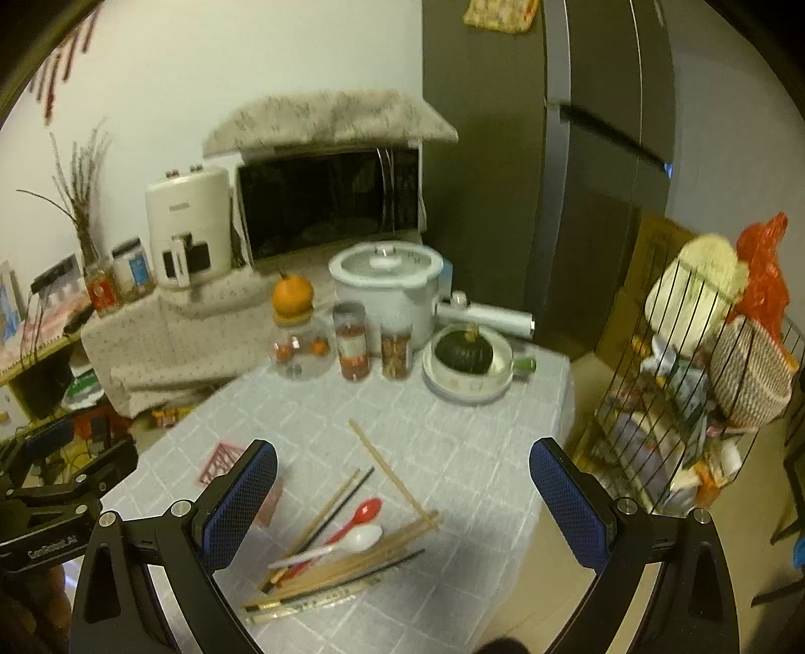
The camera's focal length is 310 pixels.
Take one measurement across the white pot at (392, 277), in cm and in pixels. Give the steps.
Actual span ≈ 19.1 cm
Edge pixels: (341, 300), (437, 295)
Span in pixels = sqrt((437 - 341)^2 + (300 - 295)^2) = 96 px
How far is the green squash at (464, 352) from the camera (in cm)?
54.4
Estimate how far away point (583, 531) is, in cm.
6.7
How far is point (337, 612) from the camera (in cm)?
26.6
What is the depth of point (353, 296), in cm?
56.7
